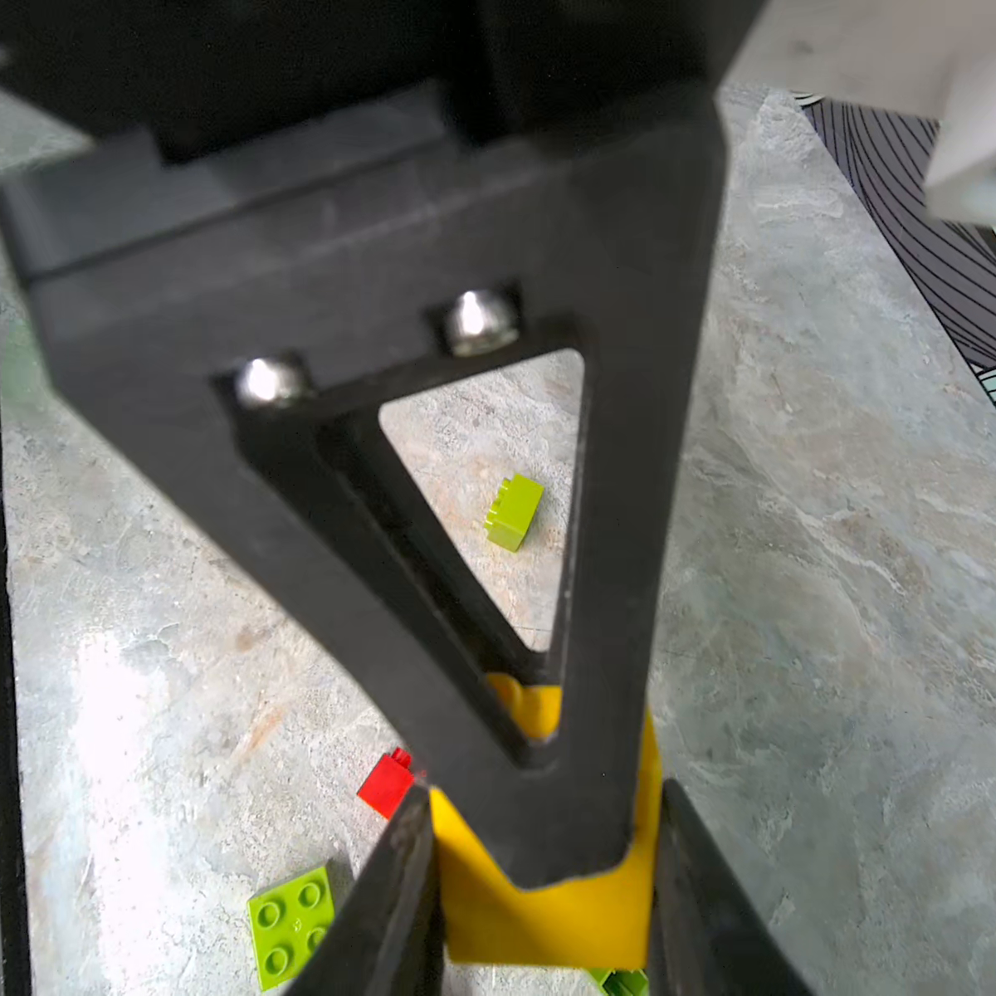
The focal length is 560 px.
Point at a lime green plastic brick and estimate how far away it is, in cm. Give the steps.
Position in the image: (517, 500)
Edge pixels: (497, 544), (527, 478)
Size in pixels = √((527 - 497)² + (544 - 478)²) = 72 px
Physical size ≈ 4.1 cm
Distance = focal length × physical size / size in pixels = 560 × 4.1 / 72 = 31.9 cm
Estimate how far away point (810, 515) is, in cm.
40.2
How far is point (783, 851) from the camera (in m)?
0.314
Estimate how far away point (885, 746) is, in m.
0.352
